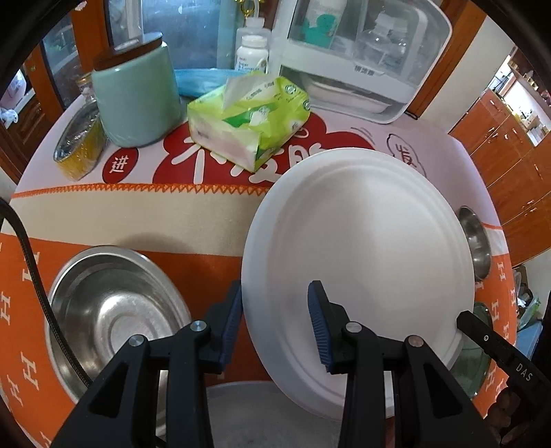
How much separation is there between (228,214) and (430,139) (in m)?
0.505

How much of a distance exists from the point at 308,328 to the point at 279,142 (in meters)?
0.192

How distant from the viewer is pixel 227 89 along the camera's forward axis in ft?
0.540

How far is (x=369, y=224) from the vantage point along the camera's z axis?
6.71 inches

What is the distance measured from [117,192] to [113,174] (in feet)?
0.111

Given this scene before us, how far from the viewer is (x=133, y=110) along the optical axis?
17.4cm

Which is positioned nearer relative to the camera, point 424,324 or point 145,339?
point 145,339

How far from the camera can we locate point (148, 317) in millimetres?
151

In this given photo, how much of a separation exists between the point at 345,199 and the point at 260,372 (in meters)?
0.165

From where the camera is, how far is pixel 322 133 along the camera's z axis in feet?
0.935

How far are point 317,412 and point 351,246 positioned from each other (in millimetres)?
126

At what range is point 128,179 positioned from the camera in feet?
0.671

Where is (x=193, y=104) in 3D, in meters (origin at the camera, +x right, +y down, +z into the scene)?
(-0.087, -0.140, 0.187)

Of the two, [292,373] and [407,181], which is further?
[407,181]

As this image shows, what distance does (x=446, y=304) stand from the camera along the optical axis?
145 millimetres

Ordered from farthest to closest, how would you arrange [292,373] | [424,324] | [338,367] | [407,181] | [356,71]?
[356,71] → [407,181] → [424,324] → [292,373] → [338,367]

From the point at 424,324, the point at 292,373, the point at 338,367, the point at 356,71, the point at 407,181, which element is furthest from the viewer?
the point at 356,71

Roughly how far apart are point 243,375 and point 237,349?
25mm

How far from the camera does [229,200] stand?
0.703ft

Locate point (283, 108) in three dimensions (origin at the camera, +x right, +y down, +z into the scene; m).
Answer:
(0.011, -0.145, 0.215)

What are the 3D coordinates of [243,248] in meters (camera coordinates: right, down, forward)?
(-0.029, 0.013, 0.198)

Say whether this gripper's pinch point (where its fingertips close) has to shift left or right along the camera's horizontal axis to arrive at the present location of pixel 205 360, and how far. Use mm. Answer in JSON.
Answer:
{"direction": "left", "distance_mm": 24}

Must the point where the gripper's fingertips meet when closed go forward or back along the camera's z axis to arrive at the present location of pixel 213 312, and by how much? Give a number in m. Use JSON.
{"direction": "back", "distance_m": 0.045}

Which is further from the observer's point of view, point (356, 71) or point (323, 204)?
point (356, 71)

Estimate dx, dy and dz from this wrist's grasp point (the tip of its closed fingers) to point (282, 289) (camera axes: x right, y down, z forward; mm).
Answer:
(5, 1, 3)

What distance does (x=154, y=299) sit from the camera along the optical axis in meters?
0.151

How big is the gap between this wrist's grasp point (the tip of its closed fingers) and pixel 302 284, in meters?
0.023
